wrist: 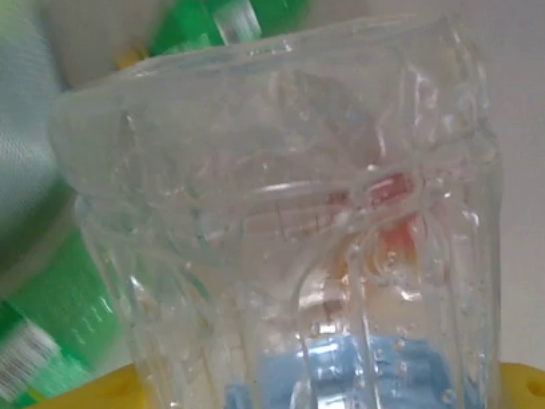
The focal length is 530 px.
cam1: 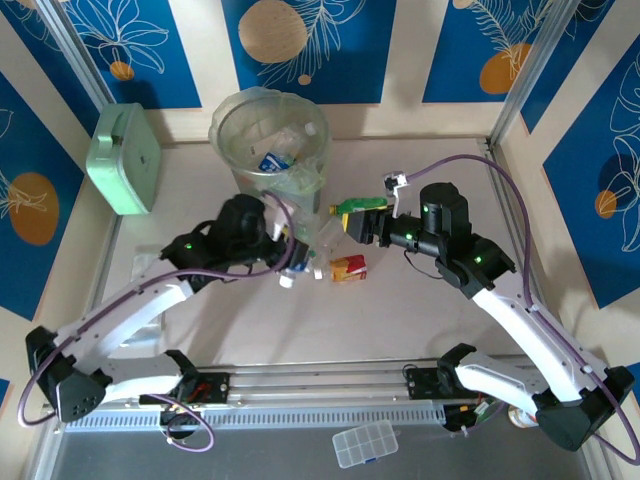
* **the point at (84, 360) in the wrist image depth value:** 278mm
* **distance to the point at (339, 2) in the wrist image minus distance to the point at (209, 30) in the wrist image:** 91mm
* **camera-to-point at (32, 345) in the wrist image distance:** 263mm
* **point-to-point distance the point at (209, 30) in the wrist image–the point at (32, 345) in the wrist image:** 220mm
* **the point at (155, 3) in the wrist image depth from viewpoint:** 429mm
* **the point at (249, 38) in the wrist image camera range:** 377mm
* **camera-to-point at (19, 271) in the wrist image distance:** 335mm
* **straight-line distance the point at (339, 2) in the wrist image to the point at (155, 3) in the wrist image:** 154mm
